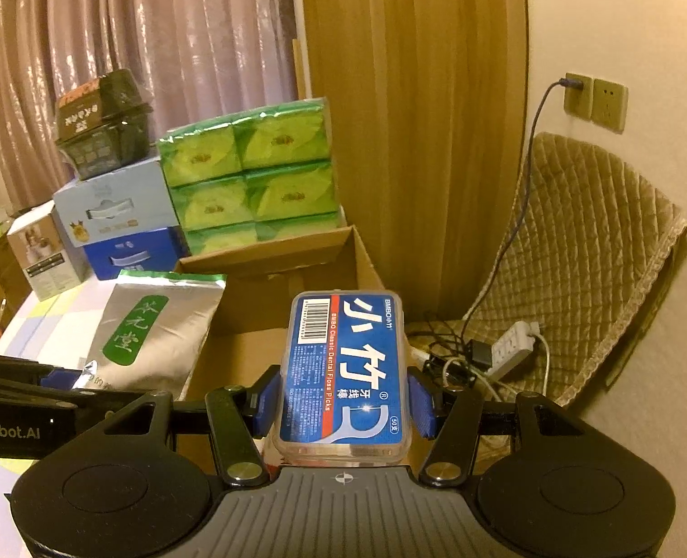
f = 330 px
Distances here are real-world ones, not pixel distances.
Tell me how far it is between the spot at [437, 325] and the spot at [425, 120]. 21.7in
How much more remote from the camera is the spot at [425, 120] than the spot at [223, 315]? 9.9in
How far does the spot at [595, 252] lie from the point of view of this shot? 18.3in
